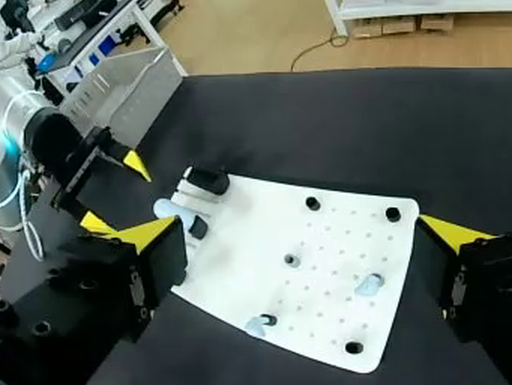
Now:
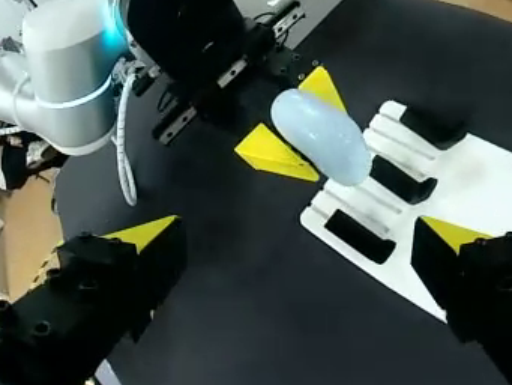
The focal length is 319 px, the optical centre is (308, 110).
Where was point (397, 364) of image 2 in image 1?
[214, 367]
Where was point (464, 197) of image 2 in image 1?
[239, 226]
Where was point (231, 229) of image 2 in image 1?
hidden
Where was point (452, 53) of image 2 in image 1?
[240, 116]
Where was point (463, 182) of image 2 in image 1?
[237, 215]
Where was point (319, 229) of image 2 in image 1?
hidden
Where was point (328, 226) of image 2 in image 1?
hidden
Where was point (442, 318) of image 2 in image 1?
[234, 324]
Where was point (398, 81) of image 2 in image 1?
[200, 151]
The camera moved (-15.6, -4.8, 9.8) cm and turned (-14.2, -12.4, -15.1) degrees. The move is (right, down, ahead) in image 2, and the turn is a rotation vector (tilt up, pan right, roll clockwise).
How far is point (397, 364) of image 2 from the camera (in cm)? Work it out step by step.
Same point in image 1: (214, 367)
Lens distortion: too large to triangulate
Estimated depth ~ 18.6 cm
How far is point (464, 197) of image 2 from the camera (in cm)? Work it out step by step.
Same point in image 1: (239, 226)
Lens distortion: too large to triangulate
Estimated depth ~ 24.5 cm
